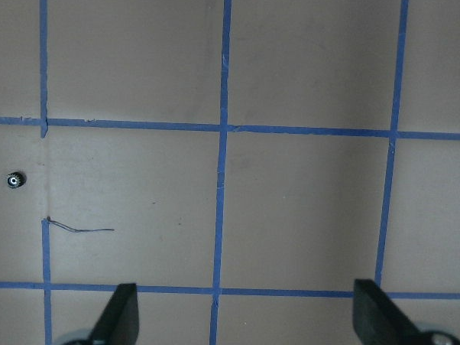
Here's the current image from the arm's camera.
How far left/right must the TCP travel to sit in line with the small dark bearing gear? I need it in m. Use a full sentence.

The lateral offset of the small dark bearing gear from the gripper fingertips is 0.292 m left.

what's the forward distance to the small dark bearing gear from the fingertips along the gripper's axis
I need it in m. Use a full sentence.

Along the gripper's pointing direction, the small dark bearing gear lies ahead of the fingertips by 0.331 m.

